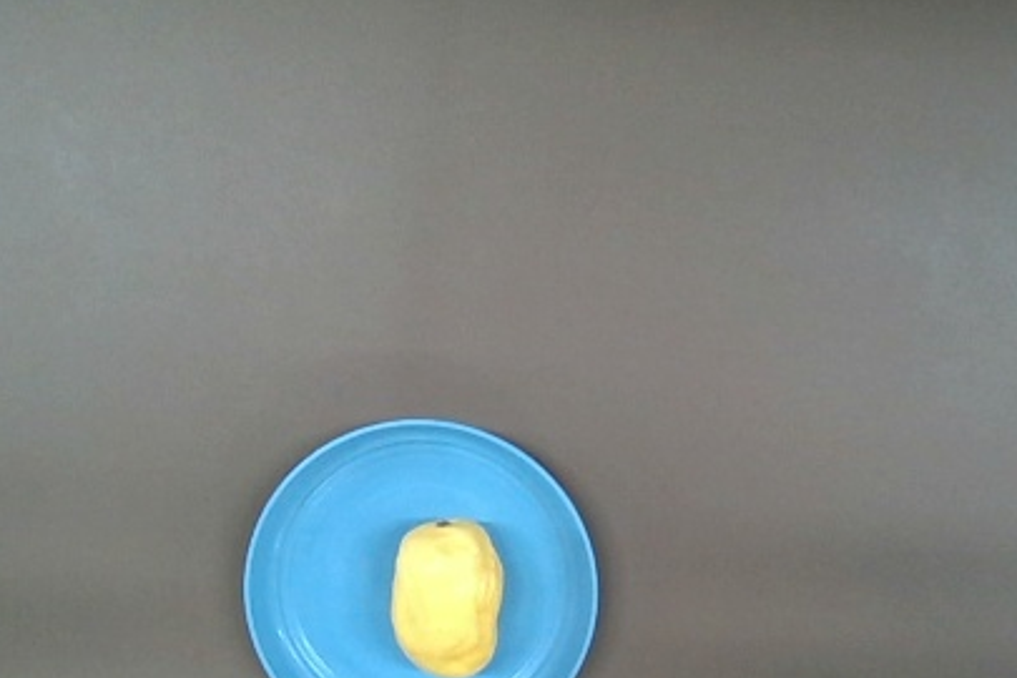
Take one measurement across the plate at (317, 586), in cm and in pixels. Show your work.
Real size ≈ 19.9 cm
Opposite edges: (244, 590), (596, 590)
Size in pixels = 596 − 244 = 352 px
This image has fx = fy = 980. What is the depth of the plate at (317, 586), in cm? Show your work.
Depth = focal length × real size / size in pixels = 980 × 19.9 / 352 = 55.4 cm
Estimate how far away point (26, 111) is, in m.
0.530
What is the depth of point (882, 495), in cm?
55.8
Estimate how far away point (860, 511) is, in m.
0.559
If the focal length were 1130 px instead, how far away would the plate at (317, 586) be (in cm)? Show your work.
Depth = focal length × real size / size in pixels = 1130 × 19.9 / 352 = 63.9 cm
